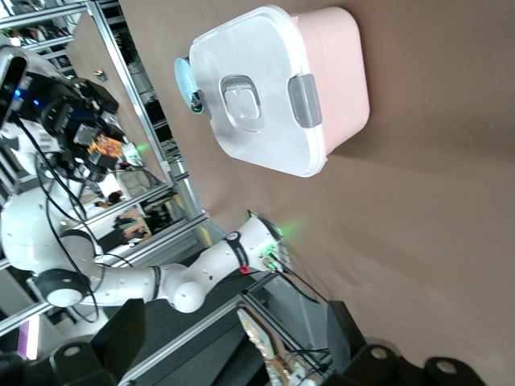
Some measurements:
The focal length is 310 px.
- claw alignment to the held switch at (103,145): left: 21.1cm, then up: 9.7cm
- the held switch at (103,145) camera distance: 44.6cm
